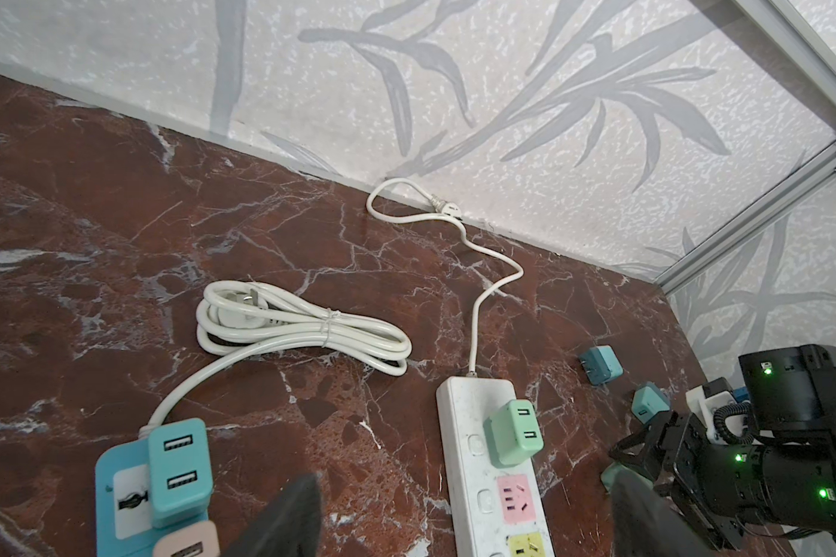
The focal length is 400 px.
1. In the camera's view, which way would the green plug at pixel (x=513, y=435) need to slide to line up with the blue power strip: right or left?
left
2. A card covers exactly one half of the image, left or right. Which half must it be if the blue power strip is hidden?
left
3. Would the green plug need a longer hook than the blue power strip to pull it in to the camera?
yes
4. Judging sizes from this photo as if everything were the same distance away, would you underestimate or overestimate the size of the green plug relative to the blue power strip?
underestimate
